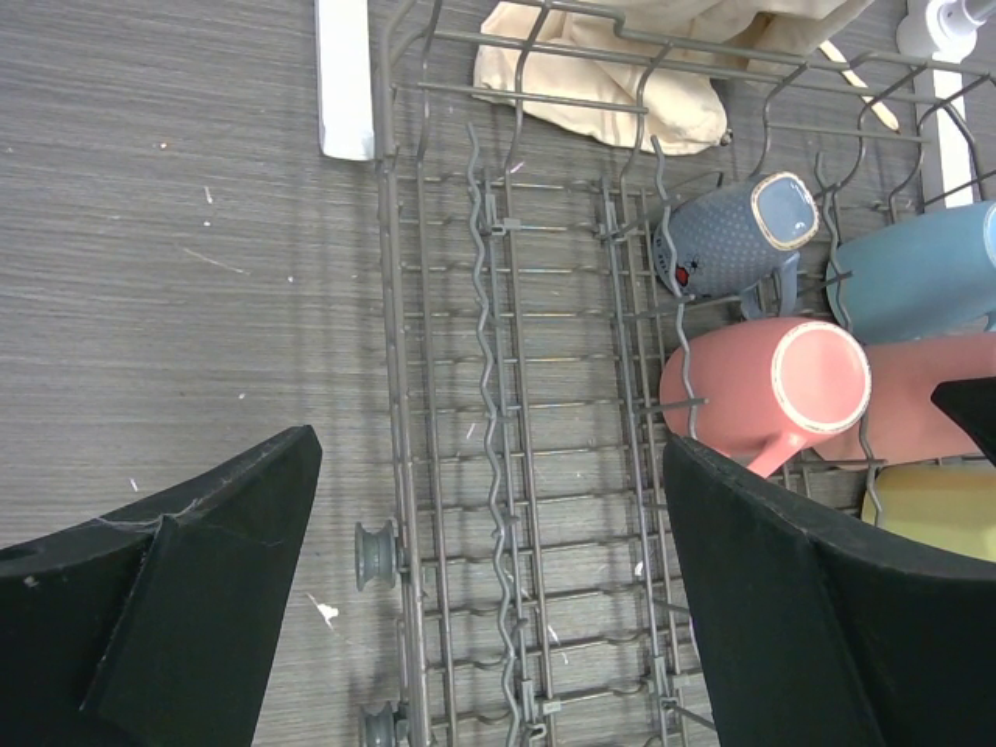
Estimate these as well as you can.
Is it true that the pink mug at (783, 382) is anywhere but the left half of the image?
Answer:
yes
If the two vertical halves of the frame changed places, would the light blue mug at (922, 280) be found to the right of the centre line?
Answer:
no
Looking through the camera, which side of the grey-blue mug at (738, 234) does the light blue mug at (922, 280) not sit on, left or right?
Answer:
left
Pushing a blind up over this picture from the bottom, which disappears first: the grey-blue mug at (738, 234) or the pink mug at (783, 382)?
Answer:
the pink mug
